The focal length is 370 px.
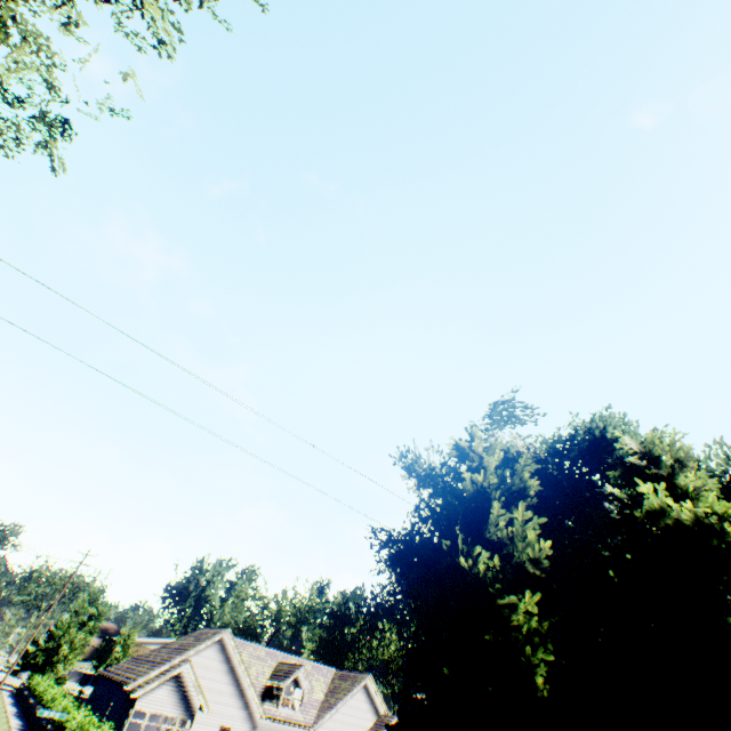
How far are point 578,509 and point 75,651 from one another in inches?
2343

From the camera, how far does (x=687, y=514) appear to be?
5.35m

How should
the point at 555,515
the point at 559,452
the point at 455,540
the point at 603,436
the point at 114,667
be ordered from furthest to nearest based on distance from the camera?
the point at 114,667, the point at 559,452, the point at 603,436, the point at 555,515, the point at 455,540

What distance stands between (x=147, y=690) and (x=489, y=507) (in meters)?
29.1

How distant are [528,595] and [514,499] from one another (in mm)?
2679

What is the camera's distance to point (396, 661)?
63312mm

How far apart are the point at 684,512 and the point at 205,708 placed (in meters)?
32.6

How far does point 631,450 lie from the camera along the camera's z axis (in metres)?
7.36

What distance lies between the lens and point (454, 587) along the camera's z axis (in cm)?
772

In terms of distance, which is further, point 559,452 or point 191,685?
point 191,685

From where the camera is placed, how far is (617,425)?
1138 centimetres

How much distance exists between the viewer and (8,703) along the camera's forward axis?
106 ft

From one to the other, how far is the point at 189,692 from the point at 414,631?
21517 millimetres

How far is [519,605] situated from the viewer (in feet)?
22.5

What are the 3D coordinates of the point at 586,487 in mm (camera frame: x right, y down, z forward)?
(6576, 3619, 10875)

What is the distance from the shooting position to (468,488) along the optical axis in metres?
8.76

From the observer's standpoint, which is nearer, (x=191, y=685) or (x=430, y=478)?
(x=430, y=478)

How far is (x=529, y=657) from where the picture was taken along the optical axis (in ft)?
19.9

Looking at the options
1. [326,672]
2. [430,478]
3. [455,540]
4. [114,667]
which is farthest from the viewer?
[326,672]

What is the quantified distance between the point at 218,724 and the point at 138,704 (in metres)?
6.42

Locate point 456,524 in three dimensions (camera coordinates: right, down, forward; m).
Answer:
(2.10, 3.69, 8.45)

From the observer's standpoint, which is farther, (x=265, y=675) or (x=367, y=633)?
(x=367, y=633)

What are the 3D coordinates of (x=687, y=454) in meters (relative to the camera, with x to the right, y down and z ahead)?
(5.74, 1.58, 6.52)
